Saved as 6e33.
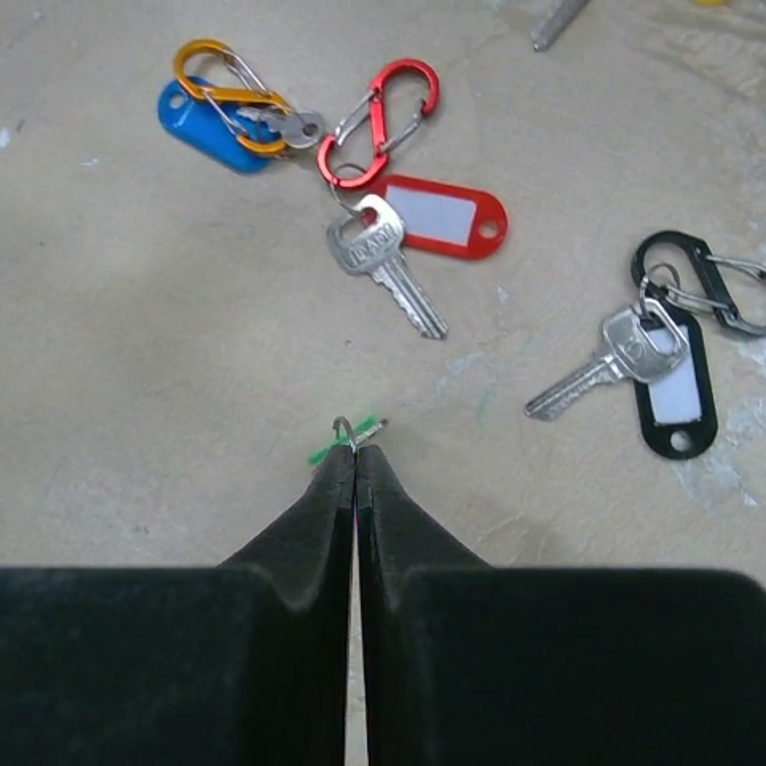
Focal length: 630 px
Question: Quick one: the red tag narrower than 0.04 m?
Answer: yes

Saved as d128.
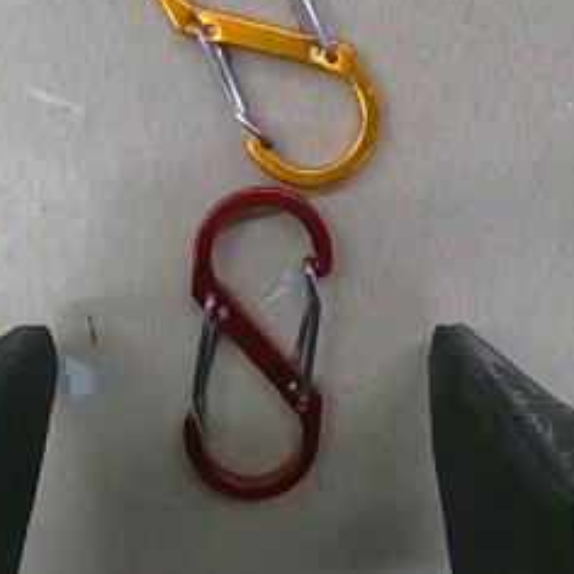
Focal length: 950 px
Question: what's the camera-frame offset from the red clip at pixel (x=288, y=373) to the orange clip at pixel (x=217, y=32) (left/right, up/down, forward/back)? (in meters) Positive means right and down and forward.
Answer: [-0.011, -0.055, -0.004]

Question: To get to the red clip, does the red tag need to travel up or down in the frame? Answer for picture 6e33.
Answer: up

